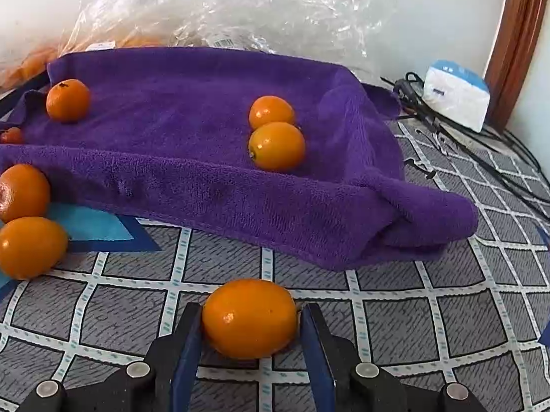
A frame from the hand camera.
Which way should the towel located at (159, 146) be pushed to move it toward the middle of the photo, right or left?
right
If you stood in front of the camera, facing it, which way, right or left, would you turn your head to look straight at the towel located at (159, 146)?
right
